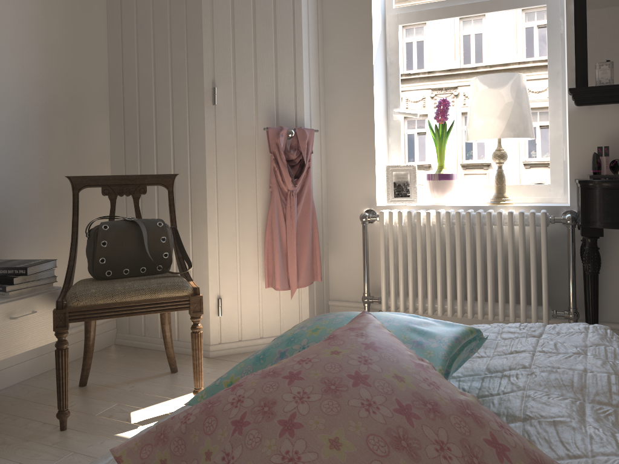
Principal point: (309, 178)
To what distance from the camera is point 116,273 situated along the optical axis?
206 centimetres

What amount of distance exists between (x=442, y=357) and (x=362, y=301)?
2.12m

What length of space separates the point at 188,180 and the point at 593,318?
6.25ft

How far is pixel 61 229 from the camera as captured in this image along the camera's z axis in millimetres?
2545

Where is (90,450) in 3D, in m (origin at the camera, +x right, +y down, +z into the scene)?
(-0.70, 0.88, 1.72)

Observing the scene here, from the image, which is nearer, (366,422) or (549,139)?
(366,422)

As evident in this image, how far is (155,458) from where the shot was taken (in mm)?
569

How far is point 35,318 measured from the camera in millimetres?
2026

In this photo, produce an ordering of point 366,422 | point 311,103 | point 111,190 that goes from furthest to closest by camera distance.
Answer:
point 311,103 → point 111,190 → point 366,422

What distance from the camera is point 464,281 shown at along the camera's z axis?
2654 mm

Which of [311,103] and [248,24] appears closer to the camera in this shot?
[248,24]

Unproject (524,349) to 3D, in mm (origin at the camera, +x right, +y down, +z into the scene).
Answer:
(387, 309, 961)

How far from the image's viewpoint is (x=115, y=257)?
2050 mm

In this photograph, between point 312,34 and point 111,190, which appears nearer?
point 111,190

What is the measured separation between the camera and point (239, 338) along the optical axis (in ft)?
8.69

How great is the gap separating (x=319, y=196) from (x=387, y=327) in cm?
212

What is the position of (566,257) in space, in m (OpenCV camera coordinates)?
(1.22, 0.38, 2.53)

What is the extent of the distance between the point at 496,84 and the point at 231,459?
2.43m

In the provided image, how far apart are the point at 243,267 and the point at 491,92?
1.50 m

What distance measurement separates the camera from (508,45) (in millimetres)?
2861

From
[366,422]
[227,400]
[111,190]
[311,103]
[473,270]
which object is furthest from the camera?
[311,103]

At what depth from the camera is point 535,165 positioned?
2.82 metres

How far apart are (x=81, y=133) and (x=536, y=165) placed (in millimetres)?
2345
